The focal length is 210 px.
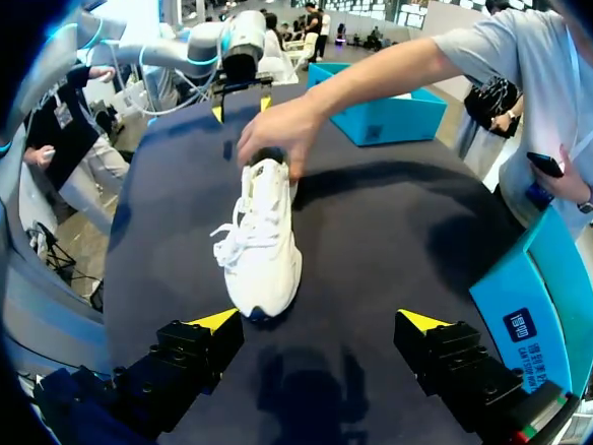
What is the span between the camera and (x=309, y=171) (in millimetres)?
440

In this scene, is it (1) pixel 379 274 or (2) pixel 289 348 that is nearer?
(2) pixel 289 348

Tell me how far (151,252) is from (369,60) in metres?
0.49

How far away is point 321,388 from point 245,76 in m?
0.57

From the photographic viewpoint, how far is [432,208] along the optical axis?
0.38 meters

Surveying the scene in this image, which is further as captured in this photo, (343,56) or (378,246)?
(343,56)

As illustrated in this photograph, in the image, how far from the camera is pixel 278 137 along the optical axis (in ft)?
0.95

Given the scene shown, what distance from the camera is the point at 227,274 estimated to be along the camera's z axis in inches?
9.57

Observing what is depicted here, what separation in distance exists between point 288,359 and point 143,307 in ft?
0.83

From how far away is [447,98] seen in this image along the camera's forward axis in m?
3.53

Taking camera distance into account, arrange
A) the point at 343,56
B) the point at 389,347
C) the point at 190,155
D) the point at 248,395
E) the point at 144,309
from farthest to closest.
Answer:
the point at 343,56 > the point at 190,155 > the point at 144,309 > the point at 389,347 > the point at 248,395

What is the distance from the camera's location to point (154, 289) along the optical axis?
0.948ft

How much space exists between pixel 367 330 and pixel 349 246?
0.443 feet

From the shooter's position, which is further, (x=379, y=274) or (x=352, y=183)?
(x=352, y=183)

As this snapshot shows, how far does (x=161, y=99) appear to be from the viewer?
2.05 meters

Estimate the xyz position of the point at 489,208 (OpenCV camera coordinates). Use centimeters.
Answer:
(48.9, -4.6, 38.0)

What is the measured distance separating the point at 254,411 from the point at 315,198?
361 mm

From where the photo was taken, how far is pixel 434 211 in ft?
1.22

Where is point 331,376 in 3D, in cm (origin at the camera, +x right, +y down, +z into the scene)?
(3.9, 19.3, 21.6)

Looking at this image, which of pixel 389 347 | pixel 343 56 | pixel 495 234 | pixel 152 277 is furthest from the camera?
pixel 343 56

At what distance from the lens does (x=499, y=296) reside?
0.20 m

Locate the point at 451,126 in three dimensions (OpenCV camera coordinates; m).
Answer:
(2.393, -1.598, 2.491)

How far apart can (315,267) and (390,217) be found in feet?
0.56
